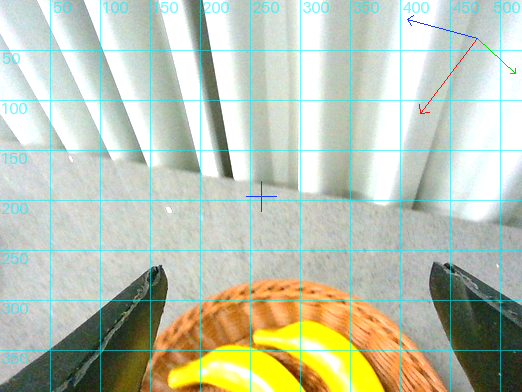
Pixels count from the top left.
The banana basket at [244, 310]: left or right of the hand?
Left.

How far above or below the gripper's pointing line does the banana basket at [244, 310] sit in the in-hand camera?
Down: 17.7 centimeters.

